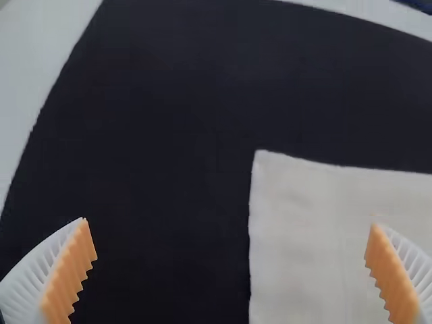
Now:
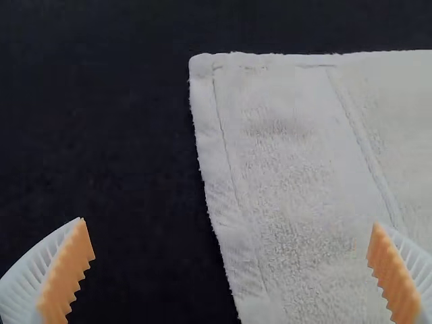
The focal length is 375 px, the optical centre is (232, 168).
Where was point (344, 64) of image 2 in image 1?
[340, 173]
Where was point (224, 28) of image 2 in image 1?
[278, 137]
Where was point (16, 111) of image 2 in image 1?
[152, 147]
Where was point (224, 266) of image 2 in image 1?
[250, 252]
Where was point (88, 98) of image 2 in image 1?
[198, 155]
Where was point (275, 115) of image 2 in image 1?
[293, 191]
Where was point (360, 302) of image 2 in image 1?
[312, 289]
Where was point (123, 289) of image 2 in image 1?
[199, 250]
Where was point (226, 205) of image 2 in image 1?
[258, 226]
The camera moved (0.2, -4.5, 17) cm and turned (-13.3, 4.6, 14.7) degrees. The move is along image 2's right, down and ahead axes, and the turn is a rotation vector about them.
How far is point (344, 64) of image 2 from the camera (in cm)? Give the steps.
Same point in image 1: (340, 173)
Lens distortion: too large to triangulate
Depth by eye ≈ 21.6 cm
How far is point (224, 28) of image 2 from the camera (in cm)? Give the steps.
Same point in image 1: (278, 137)
Lens distortion: too large to triangulate
Depth by eye ≈ 22.0 cm
